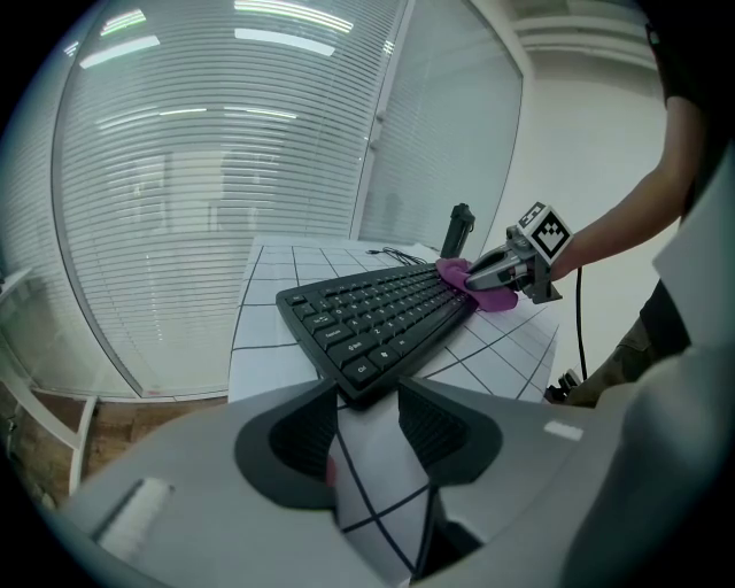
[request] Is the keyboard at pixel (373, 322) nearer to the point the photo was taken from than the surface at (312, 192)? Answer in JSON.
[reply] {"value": true}
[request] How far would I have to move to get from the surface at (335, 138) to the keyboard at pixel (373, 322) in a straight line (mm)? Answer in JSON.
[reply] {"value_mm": 569}
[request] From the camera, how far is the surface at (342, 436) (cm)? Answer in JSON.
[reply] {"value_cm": 8.6}
